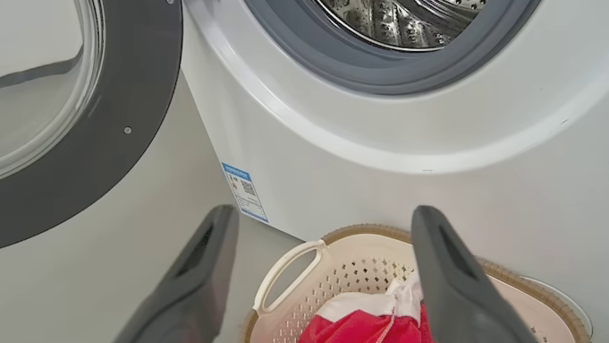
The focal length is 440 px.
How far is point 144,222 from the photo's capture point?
0.822m

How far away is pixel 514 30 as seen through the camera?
1.008ft

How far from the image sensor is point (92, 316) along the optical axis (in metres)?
0.672

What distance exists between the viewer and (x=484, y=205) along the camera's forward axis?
1.294 feet

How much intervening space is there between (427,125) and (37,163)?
0.383 m

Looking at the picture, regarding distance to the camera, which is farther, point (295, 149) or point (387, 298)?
point (295, 149)

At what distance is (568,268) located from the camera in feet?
1.233

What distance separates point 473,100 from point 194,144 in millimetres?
745

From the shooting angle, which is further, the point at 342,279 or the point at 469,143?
the point at 342,279

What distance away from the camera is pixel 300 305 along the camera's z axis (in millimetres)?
486

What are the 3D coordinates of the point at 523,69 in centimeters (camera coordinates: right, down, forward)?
(16.1, -7.5, 31.7)

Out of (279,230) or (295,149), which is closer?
(295,149)

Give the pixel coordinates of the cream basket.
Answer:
[293,282]

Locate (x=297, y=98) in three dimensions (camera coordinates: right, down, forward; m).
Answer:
(-0.009, -0.083, 0.502)

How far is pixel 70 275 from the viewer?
2.484 feet

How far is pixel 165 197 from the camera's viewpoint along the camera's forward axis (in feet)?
2.859

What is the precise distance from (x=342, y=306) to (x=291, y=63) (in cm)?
26.4

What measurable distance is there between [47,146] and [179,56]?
0.534ft
